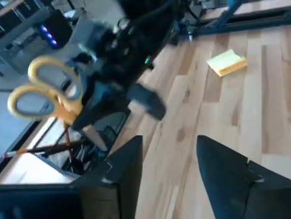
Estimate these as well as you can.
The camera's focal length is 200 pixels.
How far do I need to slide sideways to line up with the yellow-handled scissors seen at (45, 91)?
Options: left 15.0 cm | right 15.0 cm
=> left 15.0 cm
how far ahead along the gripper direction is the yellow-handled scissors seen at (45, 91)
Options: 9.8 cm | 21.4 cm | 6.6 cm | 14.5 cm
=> 14.5 cm
